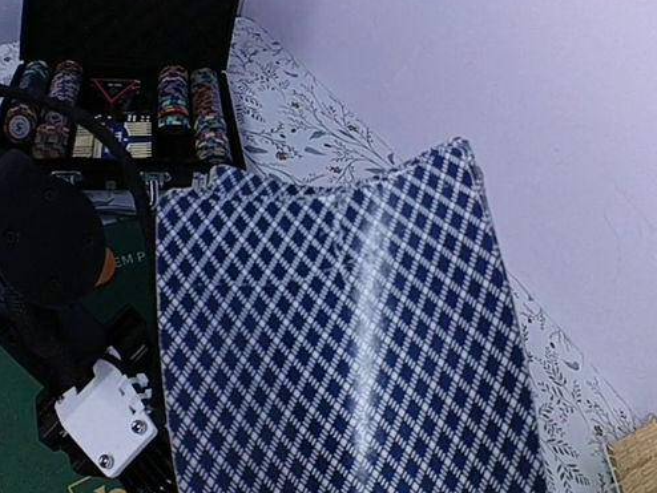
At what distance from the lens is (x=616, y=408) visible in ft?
1.538

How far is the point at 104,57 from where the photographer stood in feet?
1.709

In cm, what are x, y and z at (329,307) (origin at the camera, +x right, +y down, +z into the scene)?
(0.0, 1.0, 7.3)

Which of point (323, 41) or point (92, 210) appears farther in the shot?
point (323, 41)

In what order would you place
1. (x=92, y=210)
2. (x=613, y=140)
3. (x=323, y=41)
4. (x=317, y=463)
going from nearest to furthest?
1. (x=317, y=463)
2. (x=92, y=210)
3. (x=613, y=140)
4. (x=323, y=41)

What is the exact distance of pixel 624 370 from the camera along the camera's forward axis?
1.545 feet

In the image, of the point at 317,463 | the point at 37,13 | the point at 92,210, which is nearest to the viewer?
the point at 317,463

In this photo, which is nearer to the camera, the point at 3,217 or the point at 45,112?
the point at 3,217

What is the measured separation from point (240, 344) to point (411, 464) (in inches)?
1.26

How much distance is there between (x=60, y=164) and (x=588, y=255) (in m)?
0.589

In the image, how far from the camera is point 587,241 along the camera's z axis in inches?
18.44

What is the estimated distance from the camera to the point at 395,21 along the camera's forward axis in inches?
22.48

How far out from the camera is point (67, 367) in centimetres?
21.4

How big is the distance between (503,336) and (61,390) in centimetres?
24.4

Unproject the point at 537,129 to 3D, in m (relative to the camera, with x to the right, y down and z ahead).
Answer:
(0.243, -0.134, 0.475)

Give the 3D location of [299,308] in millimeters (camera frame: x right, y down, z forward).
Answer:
(-5, 10, 73)

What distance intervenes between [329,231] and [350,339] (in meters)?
0.020

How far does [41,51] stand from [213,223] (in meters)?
0.594

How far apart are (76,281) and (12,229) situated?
0.035m

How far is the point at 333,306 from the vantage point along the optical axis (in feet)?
0.241

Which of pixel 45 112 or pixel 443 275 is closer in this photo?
pixel 443 275

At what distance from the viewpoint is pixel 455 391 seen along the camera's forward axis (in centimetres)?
6.6

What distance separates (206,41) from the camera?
56.5 centimetres
